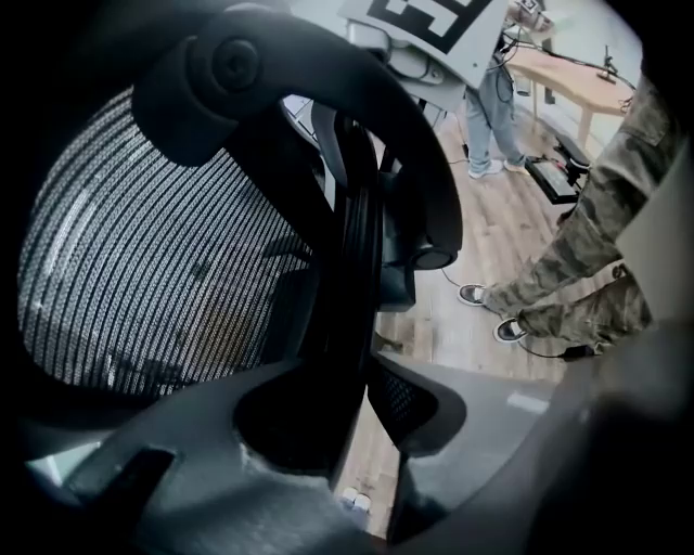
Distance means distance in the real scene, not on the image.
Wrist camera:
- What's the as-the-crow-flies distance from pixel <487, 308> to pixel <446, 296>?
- About 21.8 centimeters.
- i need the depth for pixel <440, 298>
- About 79.9 centimeters.
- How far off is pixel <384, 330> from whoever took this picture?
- About 90.0 centimeters.
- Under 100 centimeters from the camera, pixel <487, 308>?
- Yep.
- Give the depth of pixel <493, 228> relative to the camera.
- About 74.5 centimeters.
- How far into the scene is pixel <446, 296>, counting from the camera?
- About 78.6 centimeters.
